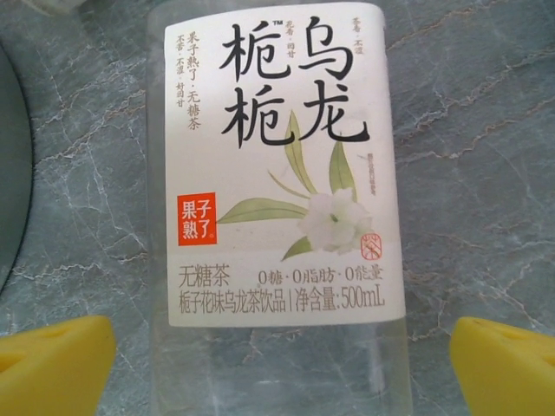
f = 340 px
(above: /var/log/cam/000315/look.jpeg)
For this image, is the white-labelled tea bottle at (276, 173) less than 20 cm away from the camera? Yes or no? Yes.
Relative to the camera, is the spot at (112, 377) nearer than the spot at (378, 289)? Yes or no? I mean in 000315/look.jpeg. No.
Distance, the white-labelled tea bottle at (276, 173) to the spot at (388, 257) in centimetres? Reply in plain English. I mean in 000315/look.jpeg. Best guess: 3.3 cm.
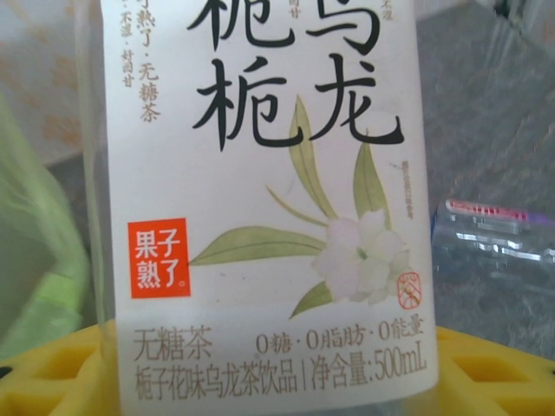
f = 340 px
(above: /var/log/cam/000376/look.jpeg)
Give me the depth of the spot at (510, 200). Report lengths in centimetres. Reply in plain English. 29.0 cm or so.
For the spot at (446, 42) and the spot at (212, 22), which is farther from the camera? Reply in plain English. I'd go with the spot at (446, 42).
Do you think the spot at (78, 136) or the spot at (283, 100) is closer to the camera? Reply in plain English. The spot at (283, 100) is closer to the camera.
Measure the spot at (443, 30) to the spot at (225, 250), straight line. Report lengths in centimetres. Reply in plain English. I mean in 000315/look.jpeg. That's roughly 11.8 cm.
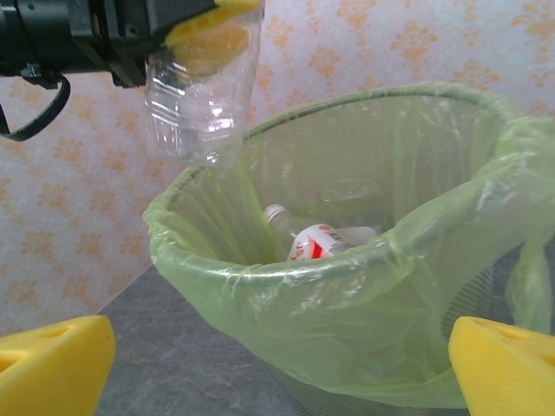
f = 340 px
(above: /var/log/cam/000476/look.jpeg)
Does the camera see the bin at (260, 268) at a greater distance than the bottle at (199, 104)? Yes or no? No.
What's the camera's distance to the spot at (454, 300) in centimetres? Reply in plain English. Close to 15.8 cm.
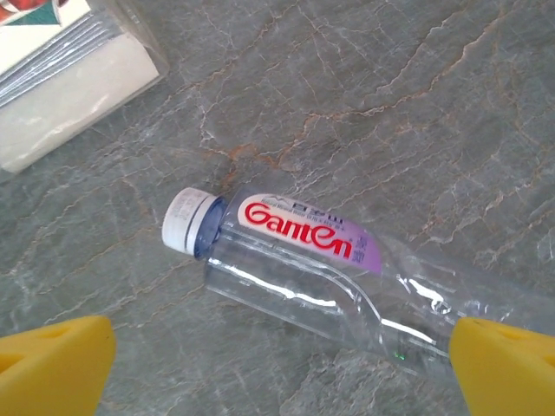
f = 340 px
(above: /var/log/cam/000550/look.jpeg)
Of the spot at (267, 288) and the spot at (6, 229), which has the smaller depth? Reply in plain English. That's the spot at (267, 288).
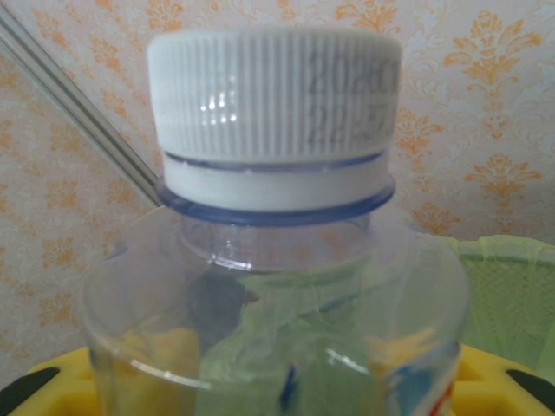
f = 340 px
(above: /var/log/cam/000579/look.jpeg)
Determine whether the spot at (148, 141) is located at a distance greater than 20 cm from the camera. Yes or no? Yes.
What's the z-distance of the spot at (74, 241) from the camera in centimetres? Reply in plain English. Depth: 56.9 cm.
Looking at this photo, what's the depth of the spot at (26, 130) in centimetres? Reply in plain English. 51.6 cm or so.
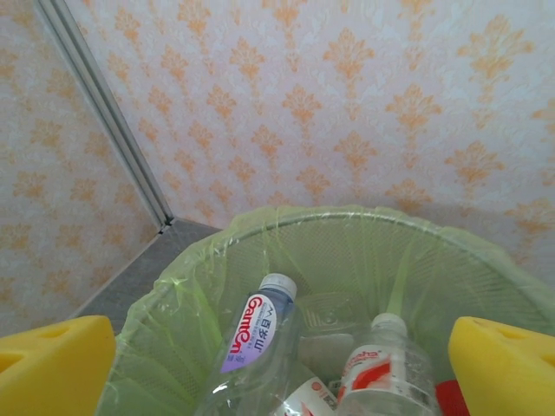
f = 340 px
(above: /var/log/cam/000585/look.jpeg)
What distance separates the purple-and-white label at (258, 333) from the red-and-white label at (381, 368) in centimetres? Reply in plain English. Close to 8.6 cm.
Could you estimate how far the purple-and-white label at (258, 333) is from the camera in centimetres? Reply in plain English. Its depth is about 23.9 cm.
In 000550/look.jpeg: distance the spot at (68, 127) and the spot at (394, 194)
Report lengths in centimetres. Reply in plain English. It comes to 18.9 cm.
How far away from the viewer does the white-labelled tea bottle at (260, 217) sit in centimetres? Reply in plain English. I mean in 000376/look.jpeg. That's 5.9 cm.
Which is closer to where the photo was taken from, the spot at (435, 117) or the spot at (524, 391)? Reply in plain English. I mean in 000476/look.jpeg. The spot at (524, 391), by the look of it.
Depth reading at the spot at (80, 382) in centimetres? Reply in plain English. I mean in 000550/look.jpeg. About 8.0 cm.
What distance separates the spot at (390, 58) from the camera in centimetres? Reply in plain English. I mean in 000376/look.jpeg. It's 6.1 cm away.
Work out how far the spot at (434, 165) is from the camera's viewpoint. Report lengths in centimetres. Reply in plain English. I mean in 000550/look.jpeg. The camera is 19.2 cm from the spot at (434, 165).
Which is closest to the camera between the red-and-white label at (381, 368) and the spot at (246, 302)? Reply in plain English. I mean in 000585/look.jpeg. It looks like the red-and-white label at (381, 368) is nearer.
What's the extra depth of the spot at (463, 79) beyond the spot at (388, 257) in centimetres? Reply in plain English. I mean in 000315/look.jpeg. Around 4.6 cm deeper.
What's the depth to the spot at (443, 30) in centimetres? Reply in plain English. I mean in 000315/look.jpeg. 12.8 cm from the camera.
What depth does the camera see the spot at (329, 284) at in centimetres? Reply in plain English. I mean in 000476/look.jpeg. That's 15.0 cm.
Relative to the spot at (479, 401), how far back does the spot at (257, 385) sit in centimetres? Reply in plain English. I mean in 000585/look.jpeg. It's 13.6 cm farther away.
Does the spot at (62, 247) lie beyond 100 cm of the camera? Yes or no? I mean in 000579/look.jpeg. No.
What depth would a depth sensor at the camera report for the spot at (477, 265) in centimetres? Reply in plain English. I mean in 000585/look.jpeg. I'd say 21.6 cm.
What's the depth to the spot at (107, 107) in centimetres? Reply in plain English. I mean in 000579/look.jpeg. Approximately 55.0 cm.
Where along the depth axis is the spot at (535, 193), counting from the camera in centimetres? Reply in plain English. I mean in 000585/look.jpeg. The spot at (535, 193) sits about 36.8 cm away.
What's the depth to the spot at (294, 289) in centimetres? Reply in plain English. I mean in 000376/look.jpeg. Close to 5.9 cm.
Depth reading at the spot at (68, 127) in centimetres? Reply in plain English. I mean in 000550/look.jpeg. The spot at (68, 127) sits about 19.2 cm away.
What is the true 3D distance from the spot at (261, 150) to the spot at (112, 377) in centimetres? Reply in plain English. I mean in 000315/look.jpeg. Roughly 12.0 cm.
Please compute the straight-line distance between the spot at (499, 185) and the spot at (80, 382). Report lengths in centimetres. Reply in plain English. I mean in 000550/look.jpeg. The distance is about 20.8 cm.
